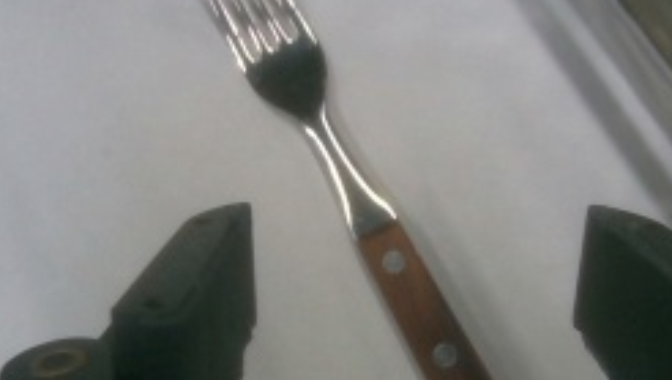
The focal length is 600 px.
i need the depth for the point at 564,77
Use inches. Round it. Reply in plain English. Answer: Measured from the camera, the point at 564,77 is 7 inches away.
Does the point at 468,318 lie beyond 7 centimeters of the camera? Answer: Yes
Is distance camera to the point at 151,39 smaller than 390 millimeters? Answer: Yes
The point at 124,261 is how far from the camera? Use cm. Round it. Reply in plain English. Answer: The camera sees the point at 124,261 at a depth of 18 centimeters.
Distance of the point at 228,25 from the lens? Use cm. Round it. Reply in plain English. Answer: From where the picture was taken, the point at 228,25 is about 19 centimeters away.
